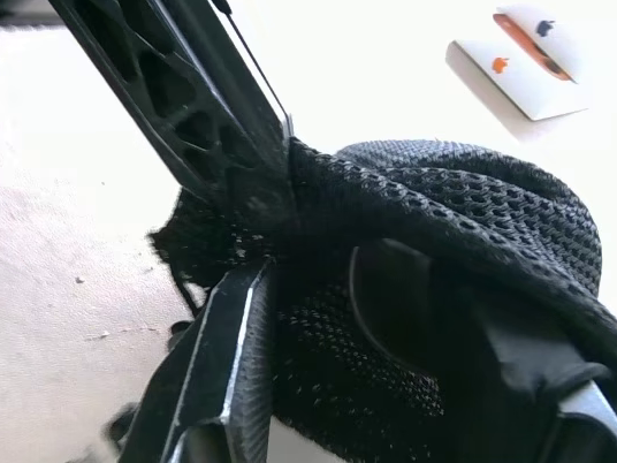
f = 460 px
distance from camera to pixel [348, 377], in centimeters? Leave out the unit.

9.0

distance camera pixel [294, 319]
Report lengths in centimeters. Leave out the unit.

9.2

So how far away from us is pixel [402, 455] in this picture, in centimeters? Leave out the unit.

8.2

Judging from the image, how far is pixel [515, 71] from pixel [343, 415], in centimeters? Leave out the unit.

27.9

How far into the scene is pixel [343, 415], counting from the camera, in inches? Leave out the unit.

3.5

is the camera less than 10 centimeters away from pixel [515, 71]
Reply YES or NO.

NO

